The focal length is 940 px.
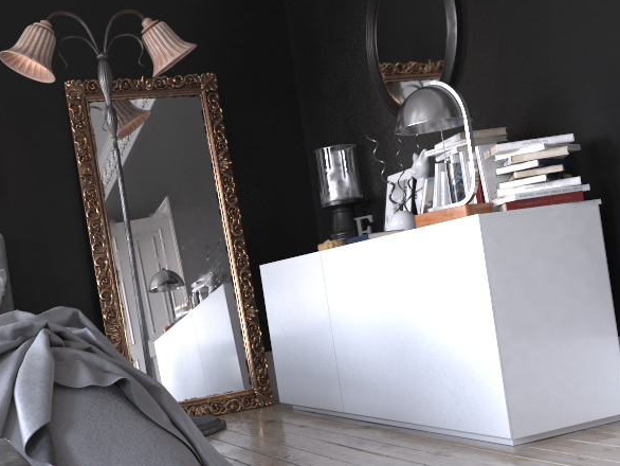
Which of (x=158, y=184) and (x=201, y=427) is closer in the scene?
(x=201, y=427)

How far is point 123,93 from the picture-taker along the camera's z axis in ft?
19.5

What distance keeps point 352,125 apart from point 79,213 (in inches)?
69.8

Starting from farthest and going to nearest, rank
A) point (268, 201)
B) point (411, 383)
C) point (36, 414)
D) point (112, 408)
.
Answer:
point (268, 201) → point (411, 383) → point (112, 408) → point (36, 414)

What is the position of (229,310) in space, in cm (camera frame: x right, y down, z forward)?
(-52, 50, 596)

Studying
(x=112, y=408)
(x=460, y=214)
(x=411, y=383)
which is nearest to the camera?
(x=112, y=408)

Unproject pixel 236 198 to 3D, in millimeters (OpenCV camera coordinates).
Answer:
(-478, -221, 6110)

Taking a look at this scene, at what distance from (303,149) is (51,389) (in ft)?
12.3

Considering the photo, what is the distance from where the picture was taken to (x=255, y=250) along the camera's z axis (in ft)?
20.5

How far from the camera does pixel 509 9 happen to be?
4259 mm

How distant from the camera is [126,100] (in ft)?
19.6

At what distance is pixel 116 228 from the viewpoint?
228 inches

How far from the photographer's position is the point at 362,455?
3774 mm

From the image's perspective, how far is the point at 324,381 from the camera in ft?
16.3

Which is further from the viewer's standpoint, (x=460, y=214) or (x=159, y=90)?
(x=159, y=90)

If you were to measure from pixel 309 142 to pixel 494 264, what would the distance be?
3.09 m

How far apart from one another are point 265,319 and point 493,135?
2560 mm

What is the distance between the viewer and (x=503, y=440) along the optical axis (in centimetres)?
358

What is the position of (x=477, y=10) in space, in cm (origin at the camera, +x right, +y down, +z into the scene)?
(78, -104, 448)

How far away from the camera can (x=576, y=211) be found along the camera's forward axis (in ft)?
12.0

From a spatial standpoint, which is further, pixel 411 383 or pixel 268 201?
pixel 268 201

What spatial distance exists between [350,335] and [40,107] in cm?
255

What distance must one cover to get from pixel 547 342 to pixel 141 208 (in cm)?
310
